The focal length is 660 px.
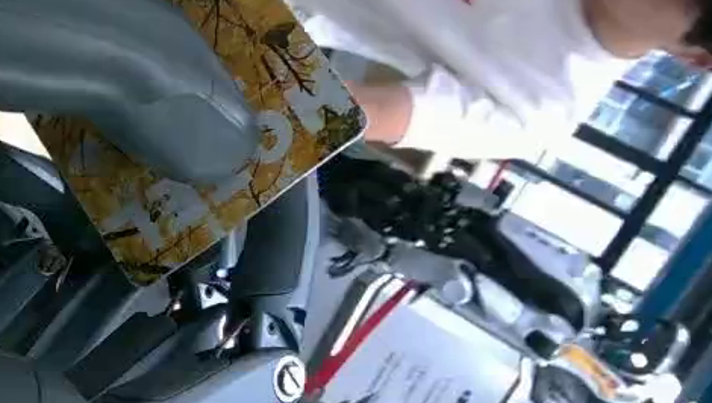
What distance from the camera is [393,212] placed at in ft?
7.225

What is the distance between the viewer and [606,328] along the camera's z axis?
2.138 metres

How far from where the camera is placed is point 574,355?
204.7cm

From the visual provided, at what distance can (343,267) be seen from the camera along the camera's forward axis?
7.067 ft

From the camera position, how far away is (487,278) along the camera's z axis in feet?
6.550
